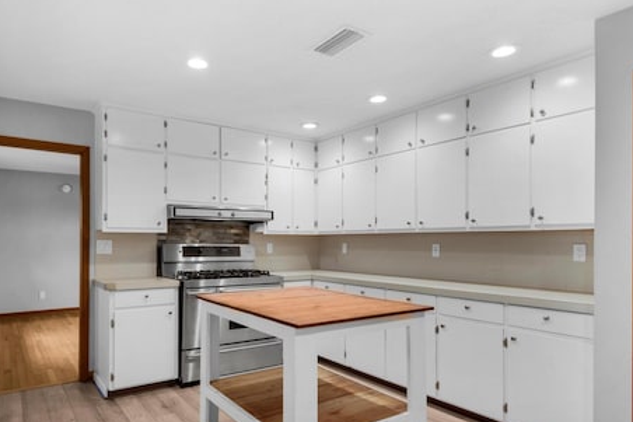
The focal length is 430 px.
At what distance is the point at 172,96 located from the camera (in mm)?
3470

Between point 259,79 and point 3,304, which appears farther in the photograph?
point 3,304

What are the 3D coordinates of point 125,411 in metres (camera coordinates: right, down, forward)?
(-1.43, 1.50, 3.07)

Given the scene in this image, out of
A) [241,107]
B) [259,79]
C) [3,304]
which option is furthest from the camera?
[3,304]

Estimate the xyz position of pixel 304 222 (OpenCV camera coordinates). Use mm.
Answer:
(-149, 131, 4840)

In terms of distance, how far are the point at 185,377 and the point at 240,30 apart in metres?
2.83

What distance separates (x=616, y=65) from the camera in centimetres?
235

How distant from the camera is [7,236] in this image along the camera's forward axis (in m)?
6.10

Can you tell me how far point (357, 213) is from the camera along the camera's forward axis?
4349 millimetres

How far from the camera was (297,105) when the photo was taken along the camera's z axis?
380 centimetres

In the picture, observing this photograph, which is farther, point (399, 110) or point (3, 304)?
point (3, 304)

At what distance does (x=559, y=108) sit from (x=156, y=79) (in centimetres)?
275

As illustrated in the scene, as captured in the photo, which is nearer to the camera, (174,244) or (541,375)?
(541,375)

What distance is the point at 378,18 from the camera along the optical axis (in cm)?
234

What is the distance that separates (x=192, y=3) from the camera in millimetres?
2129

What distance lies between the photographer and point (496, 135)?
3237 millimetres

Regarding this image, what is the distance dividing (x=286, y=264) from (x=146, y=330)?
1966mm

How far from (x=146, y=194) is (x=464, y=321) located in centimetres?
282

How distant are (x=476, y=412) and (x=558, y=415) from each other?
1.81 ft

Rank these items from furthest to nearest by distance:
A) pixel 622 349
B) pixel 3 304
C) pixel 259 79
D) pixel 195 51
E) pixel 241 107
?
pixel 3 304
pixel 241 107
pixel 259 79
pixel 195 51
pixel 622 349

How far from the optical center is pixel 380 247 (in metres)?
4.57

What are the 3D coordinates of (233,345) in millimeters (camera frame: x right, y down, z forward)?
(-752, 1201, 3756)

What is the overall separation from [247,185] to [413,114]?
1.77 meters
